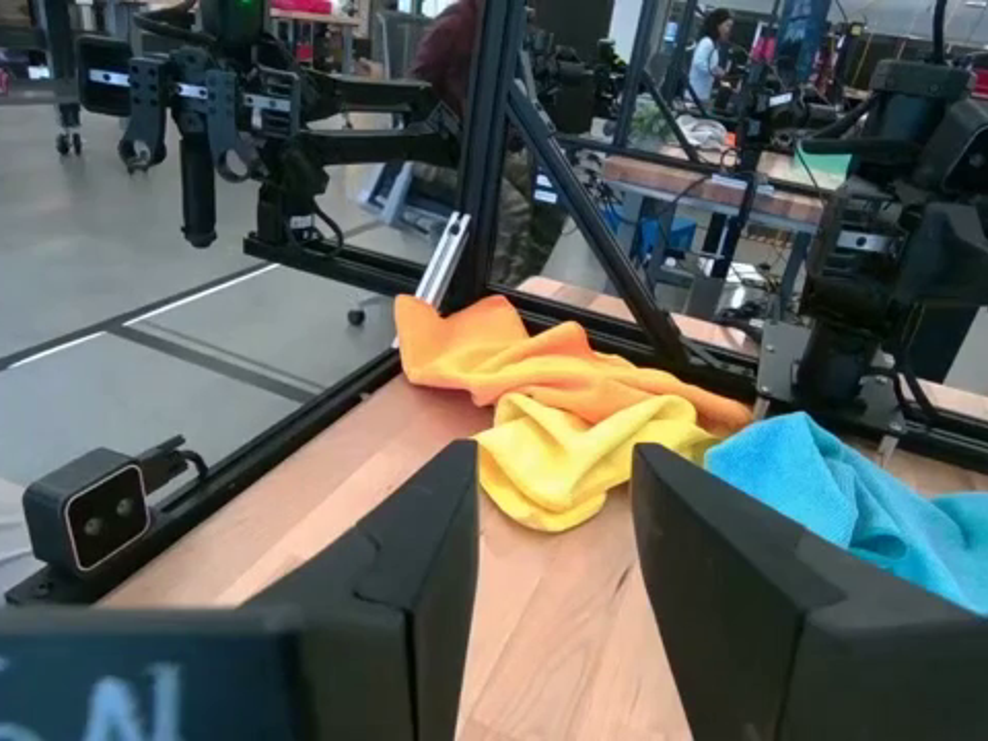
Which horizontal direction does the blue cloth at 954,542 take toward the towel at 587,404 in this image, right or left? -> left
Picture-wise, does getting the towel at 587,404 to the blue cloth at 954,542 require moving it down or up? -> down
